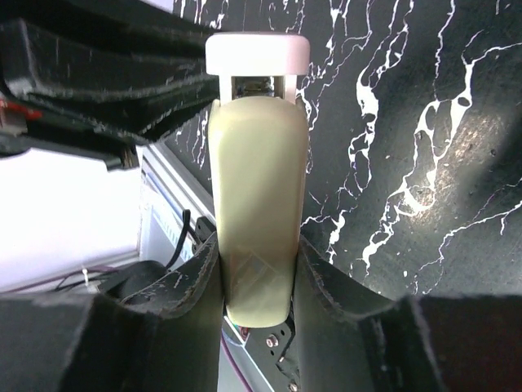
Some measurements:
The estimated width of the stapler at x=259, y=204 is 1 in.
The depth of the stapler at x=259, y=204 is 4 in.
